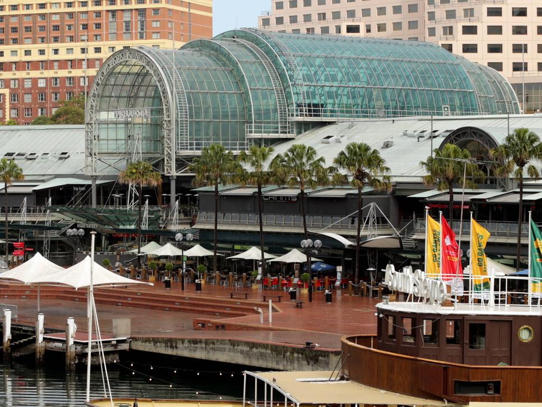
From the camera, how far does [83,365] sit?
61.1 meters

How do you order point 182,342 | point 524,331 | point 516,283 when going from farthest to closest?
point 516,283
point 182,342
point 524,331

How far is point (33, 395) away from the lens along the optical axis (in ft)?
181

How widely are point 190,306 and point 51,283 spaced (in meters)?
10.7

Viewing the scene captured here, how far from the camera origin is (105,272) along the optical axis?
224ft

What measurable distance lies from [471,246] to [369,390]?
38.9ft

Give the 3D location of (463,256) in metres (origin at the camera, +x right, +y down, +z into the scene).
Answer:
(12.34, 3.38, 77.86)

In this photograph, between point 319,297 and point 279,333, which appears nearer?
point 279,333

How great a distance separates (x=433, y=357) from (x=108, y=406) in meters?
11.7

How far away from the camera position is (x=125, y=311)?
250 feet

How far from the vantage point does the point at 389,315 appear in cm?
3969

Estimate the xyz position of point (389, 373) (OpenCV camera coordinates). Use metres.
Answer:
(3.78, 5.40, 38.69)

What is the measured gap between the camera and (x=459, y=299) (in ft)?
177

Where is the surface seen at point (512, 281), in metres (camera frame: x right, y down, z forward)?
(14.87, 4.78, 74.95)

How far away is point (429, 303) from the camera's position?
1543 inches

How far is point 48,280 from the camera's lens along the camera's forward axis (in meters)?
68.8

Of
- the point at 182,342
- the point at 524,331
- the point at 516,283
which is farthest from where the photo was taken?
the point at 516,283

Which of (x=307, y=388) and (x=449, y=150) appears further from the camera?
(x=449, y=150)

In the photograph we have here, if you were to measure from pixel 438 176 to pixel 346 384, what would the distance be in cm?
3747

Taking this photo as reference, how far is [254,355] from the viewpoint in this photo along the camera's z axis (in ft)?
187

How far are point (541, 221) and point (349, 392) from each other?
42063 millimetres

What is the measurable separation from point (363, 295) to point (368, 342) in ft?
118

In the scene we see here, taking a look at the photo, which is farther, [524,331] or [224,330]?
[224,330]
